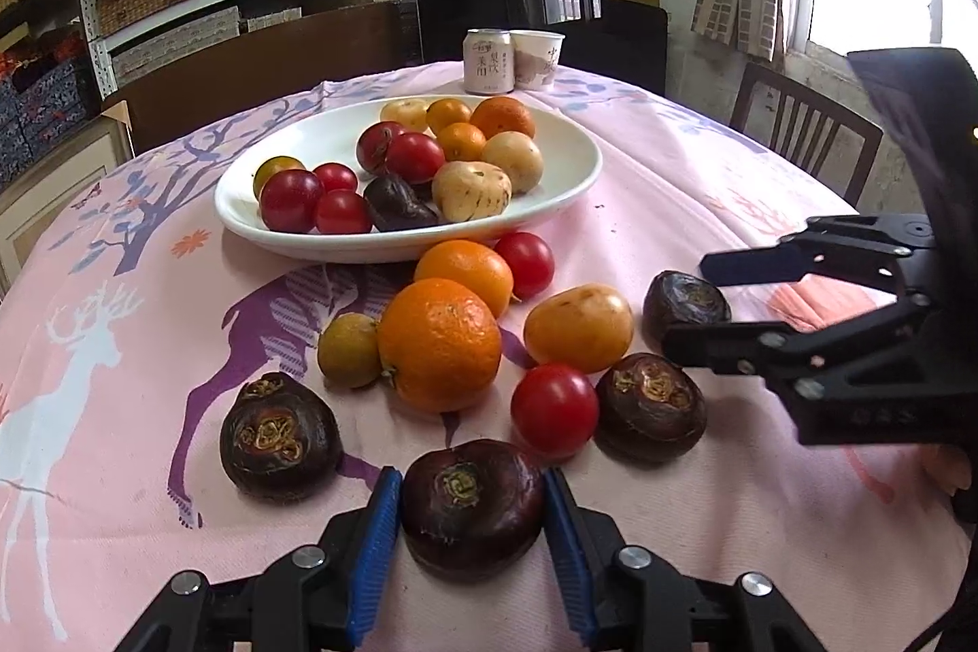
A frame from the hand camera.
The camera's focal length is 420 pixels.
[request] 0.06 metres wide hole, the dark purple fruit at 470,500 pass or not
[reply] Yes.
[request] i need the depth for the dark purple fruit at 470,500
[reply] 0.108 metres.
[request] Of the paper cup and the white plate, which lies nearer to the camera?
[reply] The white plate.
